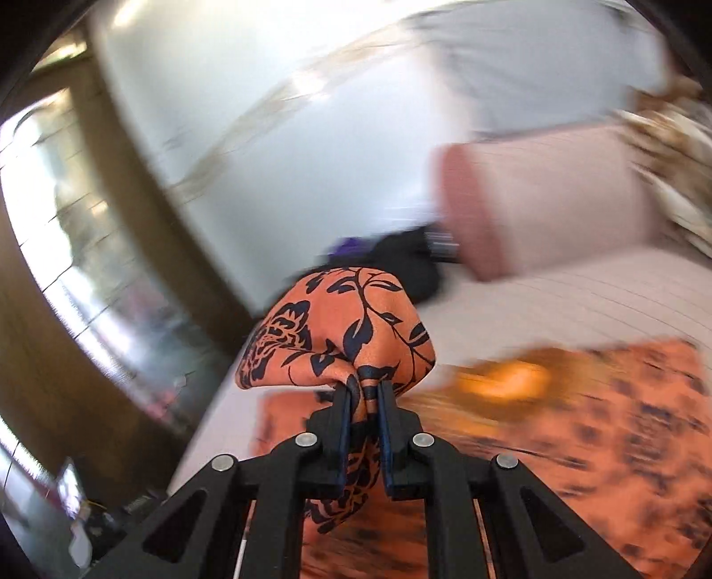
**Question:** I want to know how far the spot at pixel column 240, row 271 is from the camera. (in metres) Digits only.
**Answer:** 1.035

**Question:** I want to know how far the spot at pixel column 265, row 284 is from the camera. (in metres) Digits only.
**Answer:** 1.056

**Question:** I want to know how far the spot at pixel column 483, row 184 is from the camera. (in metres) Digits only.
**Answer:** 0.401

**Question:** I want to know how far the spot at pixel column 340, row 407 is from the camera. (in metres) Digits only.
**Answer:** 0.090

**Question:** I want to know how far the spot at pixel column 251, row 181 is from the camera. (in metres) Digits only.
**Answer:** 0.785

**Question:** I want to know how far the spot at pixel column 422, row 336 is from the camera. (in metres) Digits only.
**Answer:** 0.143

